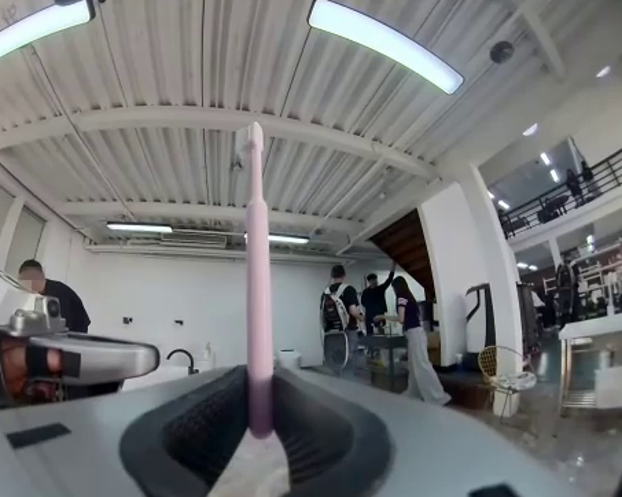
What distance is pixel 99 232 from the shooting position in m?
3.104

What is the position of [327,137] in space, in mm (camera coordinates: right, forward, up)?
(187, 1935, 1064)

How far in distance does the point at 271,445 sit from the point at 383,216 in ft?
11.281

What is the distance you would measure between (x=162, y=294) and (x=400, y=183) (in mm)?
4869

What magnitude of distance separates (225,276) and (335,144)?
139.12 inches

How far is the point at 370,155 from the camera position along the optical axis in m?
2.191

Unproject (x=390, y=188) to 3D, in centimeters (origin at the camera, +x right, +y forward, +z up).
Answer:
(118.9, 306.0, 88.2)

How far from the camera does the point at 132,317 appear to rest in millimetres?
3215

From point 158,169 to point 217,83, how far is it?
1413 mm

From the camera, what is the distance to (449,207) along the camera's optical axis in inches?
117.36

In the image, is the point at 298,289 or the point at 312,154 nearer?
the point at 312,154

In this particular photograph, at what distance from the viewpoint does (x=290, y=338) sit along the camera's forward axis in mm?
4411

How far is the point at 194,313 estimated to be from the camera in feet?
12.436

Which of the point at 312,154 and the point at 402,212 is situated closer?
the point at 312,154

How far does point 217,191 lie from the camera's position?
271.5cm

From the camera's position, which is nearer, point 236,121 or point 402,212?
point 236,121

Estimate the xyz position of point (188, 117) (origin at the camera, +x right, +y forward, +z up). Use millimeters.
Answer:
(-985, 1443, 1167)

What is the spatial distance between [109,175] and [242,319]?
3.640 metres

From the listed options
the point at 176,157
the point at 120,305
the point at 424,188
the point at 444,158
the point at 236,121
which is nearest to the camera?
the point at 236,121

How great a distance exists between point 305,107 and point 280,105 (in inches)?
8.94

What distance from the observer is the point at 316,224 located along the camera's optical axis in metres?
3.638

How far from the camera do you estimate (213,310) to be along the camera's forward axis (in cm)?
396.8

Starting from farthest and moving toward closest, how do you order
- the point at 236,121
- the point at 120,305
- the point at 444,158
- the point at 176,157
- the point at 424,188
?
the point at 120,305 > the point at 424,188 > the point at 444,158 > the point at 176,157 > the point at 236,121
